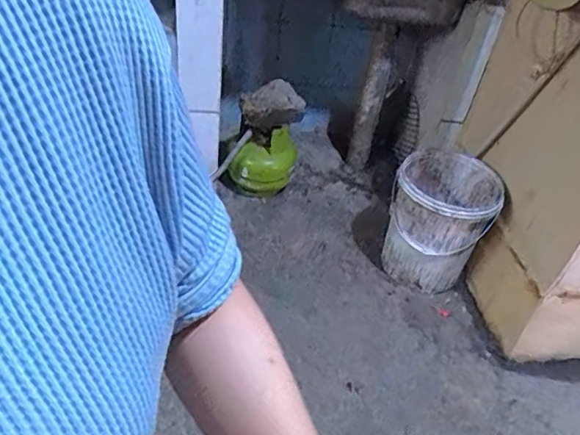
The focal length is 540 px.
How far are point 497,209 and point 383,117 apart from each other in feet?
2.589

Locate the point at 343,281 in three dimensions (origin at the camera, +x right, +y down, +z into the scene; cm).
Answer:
(17.7, 21.1, 179.4)

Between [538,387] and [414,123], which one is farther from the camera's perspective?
[414,123]

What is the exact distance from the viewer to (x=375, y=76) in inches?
77.75

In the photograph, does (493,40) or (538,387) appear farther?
(493,40)

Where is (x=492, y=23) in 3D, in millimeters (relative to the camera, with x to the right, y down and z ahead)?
(629, -604, 1676)

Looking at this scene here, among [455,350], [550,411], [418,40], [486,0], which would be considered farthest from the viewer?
[418,40]

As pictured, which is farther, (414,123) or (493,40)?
(414,123)

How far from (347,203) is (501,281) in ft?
2.208

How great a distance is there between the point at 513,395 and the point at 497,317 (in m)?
0.241

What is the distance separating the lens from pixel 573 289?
4.602ft

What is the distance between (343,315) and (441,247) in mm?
369

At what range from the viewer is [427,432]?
4.531 feet

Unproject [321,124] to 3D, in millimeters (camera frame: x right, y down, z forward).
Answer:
(139, -404, 2342)

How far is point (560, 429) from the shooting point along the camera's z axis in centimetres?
140.2

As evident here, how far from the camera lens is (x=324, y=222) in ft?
6.609

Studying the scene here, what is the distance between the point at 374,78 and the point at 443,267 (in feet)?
2.443

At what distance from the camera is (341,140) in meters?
2.390

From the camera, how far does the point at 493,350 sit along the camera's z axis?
1584 millimetres

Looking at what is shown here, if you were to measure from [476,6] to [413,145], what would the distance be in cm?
56.1

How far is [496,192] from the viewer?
1639 mm

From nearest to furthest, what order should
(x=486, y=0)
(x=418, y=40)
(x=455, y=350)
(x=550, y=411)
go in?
1. (x=550, y=411)
2. (x=455, y=350)
3. (x=486, y=0)
4. (x=418, y=40)

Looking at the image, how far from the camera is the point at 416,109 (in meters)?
2.097
